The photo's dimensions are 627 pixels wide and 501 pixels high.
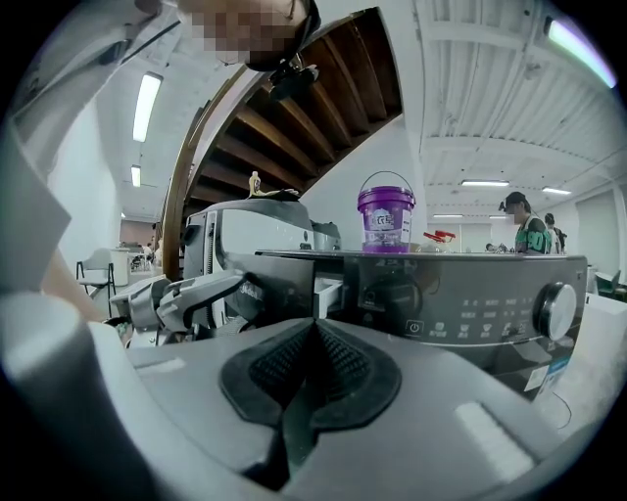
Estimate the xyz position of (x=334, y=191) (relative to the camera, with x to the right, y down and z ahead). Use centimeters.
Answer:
(21.5, -66.7, 170.8)

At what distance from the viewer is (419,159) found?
1939 mm

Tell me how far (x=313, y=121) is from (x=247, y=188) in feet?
3.09

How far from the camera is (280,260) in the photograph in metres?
0.14

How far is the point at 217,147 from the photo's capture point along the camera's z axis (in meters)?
0.89

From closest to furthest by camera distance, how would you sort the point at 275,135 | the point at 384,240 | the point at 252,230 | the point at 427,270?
the point at 427,270 < the point at 384,240 < the point at 252,230 < the point at 275,135

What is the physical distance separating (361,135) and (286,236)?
1.72 metres

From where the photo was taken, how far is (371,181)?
5.013ft

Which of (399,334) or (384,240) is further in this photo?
(384,240)

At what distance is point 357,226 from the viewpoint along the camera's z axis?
160.1 cm

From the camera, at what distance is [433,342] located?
116 mm

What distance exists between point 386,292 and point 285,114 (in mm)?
1419

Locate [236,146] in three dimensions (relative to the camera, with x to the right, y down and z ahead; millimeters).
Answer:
(-671, -845, 1015)

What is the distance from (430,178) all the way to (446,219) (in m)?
2.74

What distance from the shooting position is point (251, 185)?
0.79 metres

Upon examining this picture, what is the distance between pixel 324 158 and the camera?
5.254 feet

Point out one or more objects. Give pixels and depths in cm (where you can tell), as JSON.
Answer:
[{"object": "wooden staircase", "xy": [295, 108]}, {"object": "round dial", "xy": [555, 311]}, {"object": "drawer", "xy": [327, 289]}, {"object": "purple bucket", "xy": [385, 212], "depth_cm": 34.8}]

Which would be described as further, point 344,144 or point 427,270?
point 344,144
